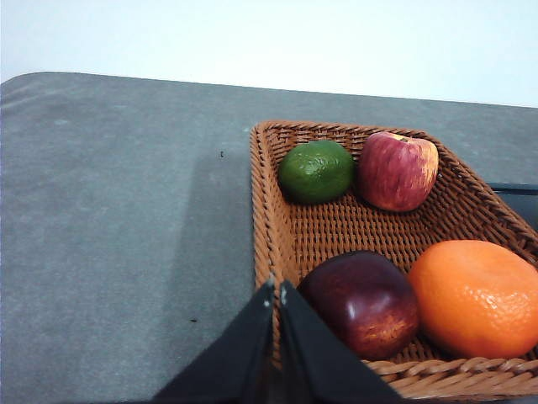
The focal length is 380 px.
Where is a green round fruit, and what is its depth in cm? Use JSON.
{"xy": [318, 170], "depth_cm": 33.5}
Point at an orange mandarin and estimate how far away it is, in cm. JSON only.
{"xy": [477, 297], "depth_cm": 20.6}
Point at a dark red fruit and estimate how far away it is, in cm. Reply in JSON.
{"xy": [362, 303], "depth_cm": 19.5}
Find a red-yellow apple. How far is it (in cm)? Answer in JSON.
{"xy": [398, 170], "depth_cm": 33.1}
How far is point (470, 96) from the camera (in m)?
0.751
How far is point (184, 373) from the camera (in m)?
0.077
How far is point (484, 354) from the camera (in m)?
0.206
